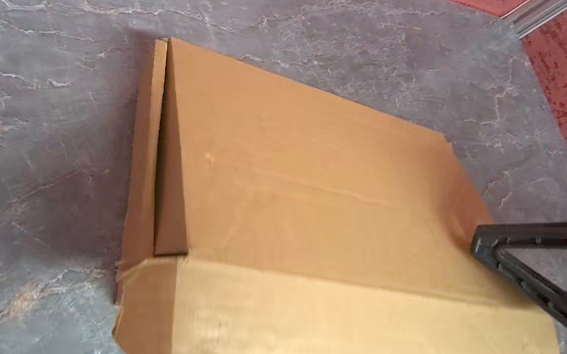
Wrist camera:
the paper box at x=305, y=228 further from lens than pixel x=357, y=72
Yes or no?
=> No
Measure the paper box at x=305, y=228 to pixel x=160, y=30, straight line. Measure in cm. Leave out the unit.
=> 21.3
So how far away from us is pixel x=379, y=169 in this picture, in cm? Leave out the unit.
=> 31.4
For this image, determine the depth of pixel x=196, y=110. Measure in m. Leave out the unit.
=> 0.237
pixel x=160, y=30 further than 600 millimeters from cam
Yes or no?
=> No
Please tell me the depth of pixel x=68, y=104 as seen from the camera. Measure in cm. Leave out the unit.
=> 26.2
